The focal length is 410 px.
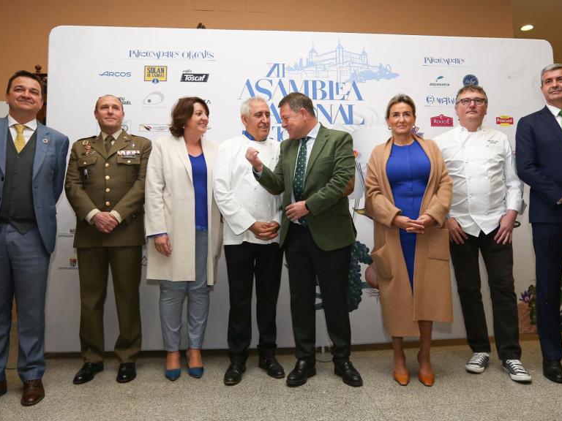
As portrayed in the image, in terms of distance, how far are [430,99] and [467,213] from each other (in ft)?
3.90

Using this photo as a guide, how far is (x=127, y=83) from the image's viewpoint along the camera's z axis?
319 cm

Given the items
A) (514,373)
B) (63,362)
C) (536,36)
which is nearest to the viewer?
(514,373)

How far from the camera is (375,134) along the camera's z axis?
127 inches

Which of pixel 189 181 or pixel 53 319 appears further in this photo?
pixel 53 319

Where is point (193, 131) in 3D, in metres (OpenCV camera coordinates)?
(-0.55, -0.49, 2.62)

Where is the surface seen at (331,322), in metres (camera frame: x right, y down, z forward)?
(0.29, 0.65, 2.36)

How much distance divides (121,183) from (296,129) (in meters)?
1.14

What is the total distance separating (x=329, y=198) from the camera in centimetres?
221

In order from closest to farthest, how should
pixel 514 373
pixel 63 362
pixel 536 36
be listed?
1. pixel 514 373
2. pixel 63 362
3. pixel 536 36

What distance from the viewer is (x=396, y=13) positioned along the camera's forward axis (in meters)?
4.20

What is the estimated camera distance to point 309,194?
7.68 feet

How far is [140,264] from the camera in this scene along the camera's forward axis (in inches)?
106

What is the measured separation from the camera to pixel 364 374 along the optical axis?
2.50 meters

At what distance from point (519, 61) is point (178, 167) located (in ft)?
9.37

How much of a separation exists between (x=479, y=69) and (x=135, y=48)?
107 inches

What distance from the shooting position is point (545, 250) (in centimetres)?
236

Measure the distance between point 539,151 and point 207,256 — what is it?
2128 mm

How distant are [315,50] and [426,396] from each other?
256 centimetres

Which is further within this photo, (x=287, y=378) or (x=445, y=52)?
(x=445, y=52)

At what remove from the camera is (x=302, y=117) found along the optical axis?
2354 millimetres

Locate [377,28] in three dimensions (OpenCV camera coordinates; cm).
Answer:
(99, -185, 416)

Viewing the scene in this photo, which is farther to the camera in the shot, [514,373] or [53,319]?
[53,319]
